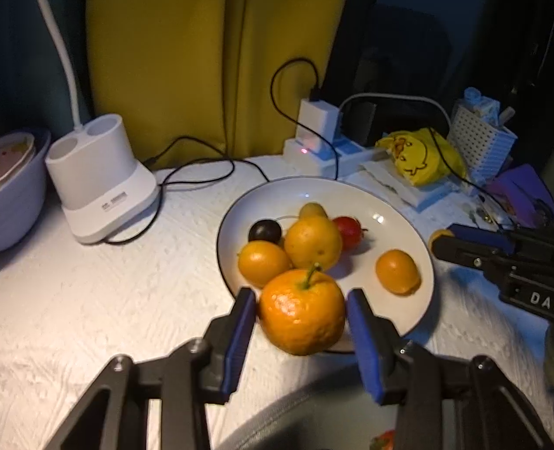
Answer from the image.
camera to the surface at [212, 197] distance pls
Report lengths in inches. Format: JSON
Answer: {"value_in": 10.8}
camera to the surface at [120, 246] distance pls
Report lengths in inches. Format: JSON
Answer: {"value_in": 8.2}
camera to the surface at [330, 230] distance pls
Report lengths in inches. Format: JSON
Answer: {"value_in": 7.4}
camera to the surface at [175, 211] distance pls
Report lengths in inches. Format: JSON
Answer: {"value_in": 9.9}
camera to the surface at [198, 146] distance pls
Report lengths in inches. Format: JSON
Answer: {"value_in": 12.4}
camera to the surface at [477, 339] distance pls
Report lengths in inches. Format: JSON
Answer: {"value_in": 6.9}
